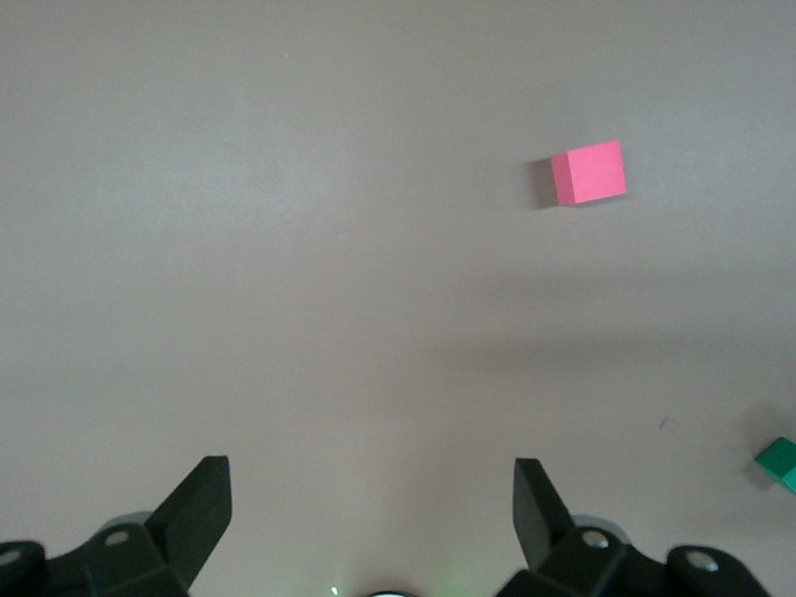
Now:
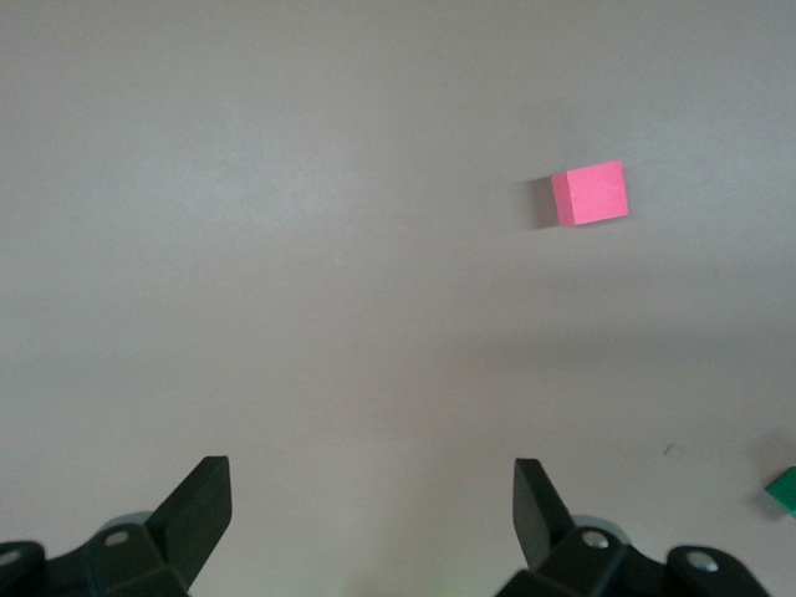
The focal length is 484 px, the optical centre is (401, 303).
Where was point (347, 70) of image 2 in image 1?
[352, 53]
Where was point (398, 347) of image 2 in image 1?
[403, 326]
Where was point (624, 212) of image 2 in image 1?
[622, 191]
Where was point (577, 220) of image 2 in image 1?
[577, 199]
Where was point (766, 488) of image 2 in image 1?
[756, 458]
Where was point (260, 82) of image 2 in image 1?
[266, 65]
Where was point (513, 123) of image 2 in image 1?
[513, 106]
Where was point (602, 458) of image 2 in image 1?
[600, 432]
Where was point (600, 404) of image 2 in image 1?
[598, 380]
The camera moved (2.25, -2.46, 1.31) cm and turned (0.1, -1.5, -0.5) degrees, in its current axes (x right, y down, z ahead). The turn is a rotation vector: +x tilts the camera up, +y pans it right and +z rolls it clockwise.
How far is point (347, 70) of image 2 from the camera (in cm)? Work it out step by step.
Same point in image 1: (352, 53)
Lens distortion: small
With the camera's turn undone = (352, 53) rotated by (-0.1, 1.5, 0.5) degrees = (367, 54)
Shift in x = 367 − 347 = 20 px
Pixels from centre = 367 − 401 = -34 px
Depth = (focal length × move right − pixels from centre × move ahead) ÷ shift = (484 × 2.25 − (-34) × 1.31) ÷ 20 = (1089 − (-44.54)) ÷ 20 = 1133.54 ÷ 20 = 56.7 cm
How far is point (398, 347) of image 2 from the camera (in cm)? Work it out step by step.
Same point in image 1: (403, 326)
Lens distortion: small
With the camera's turn undone = (403, 326) rotated by (-0.1, 1.5, 0.5) degrees = (415, 327)
Shift in y = 327 − 347 = -20 px
Pixels from centre = 327 − 303 = 24 px
Depth = (focal length × move down − pixels from centre × move ahead) ÷ shift = (484 × (-2.46) − 24 × 1.31) ÷ (-20) = (-1190.64 − 31.44) ÷ (-20) = -1222.08 ÷ (-20) = 61.1 cm
